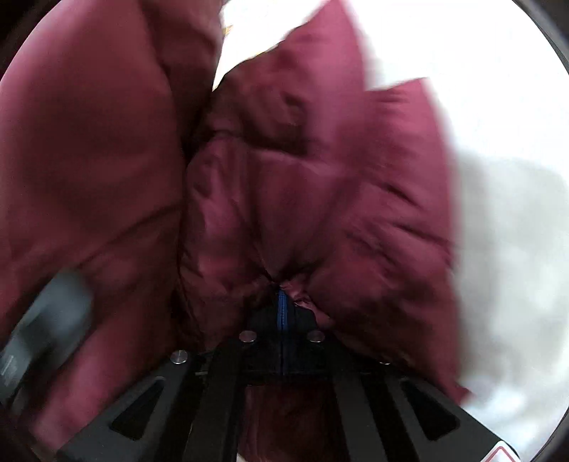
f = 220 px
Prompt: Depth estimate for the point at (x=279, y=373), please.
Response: 0.066 m.

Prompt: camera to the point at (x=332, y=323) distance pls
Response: 0.088 m.

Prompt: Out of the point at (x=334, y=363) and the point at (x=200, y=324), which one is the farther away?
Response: The point at (x=200, y=324).

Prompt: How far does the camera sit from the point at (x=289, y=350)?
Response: 0.076 m.

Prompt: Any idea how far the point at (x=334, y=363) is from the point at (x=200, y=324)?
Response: 0.062 m.

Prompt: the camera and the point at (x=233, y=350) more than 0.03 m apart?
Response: Yes.

